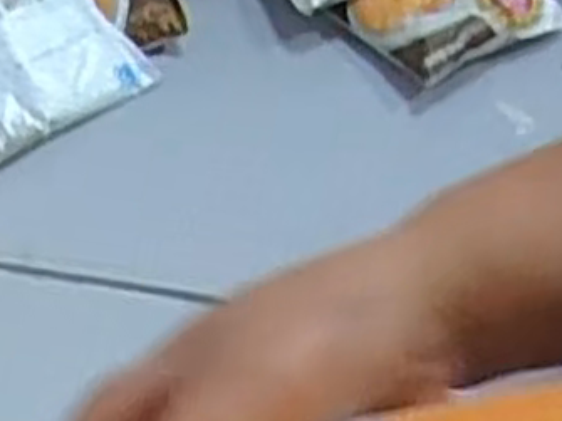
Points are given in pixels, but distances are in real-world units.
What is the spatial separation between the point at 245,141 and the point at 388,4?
10.7cm

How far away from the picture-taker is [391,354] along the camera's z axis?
36.8 centimetres

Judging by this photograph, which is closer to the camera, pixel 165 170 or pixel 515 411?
pixel 515 411

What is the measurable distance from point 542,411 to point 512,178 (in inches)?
3.10

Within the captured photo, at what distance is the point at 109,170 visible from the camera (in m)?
0.610

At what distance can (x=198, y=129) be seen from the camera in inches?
24.55

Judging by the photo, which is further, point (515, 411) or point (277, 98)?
point (277, 98)

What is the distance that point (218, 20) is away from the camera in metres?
0.679

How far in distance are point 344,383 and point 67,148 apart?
293 millimetres

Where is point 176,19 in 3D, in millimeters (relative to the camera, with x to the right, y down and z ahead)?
(-56, -103, 666)

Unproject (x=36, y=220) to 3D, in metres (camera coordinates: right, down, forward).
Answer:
(-0.116, 0.005, 0.598)

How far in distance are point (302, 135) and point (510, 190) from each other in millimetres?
242

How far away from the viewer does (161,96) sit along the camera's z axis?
63.8cm

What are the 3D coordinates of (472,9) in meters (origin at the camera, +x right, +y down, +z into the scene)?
(0.099, -0.104, 0.631)

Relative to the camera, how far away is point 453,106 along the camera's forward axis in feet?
2.033

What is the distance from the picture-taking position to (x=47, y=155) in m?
0.614

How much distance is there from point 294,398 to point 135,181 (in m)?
0.277

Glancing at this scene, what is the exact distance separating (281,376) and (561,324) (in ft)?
0.317

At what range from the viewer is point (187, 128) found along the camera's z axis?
0.625m

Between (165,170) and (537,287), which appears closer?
(537,287)

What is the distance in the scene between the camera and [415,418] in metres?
0.368
